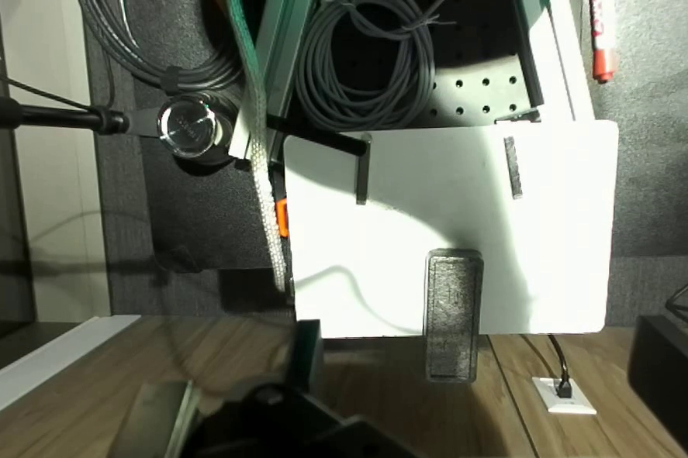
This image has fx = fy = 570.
Operator: please estimate depth for the socket
[millimetres] Answer in JSON.
Robot: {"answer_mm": 1082}
Operator: Which lies at the greater depth: the wood panel or the table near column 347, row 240? Answer in JSON.
Robot: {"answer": "wood panel"}
Operator: What is the longest measurement of the black block in millimetres? Answer in JSON.
Robot: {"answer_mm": 132}
Operator: Hey, how wide's the black block in millimetres? Answer in JSON.
Robot: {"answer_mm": 54}
Operator: i need the depth for the black block
[millimetres] Answer in JSON.
Robot: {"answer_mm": 559}
